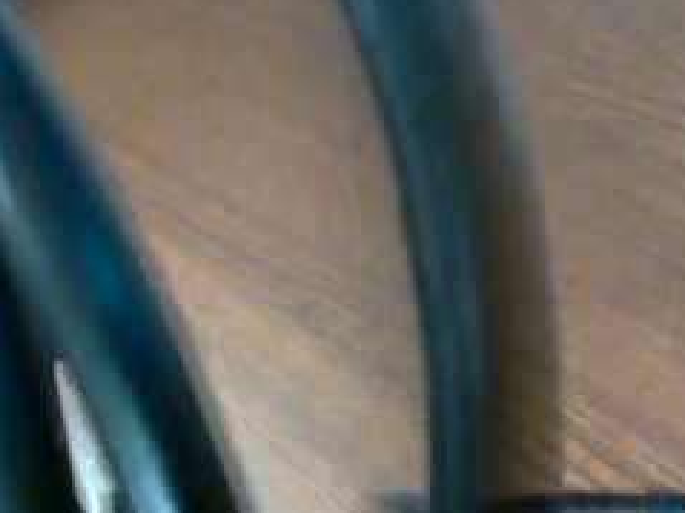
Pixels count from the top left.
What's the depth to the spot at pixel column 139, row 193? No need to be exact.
approx. 24 in
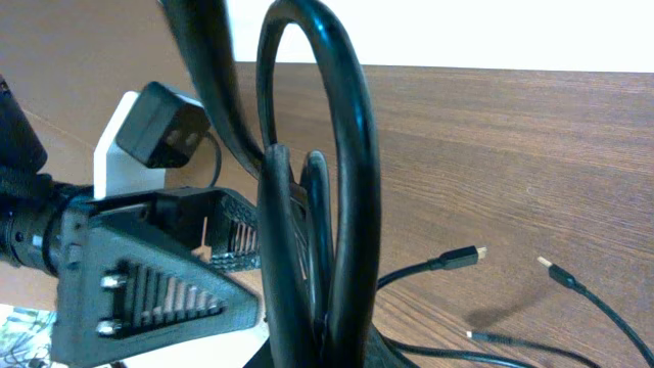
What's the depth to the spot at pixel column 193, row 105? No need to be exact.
approx. 7 in
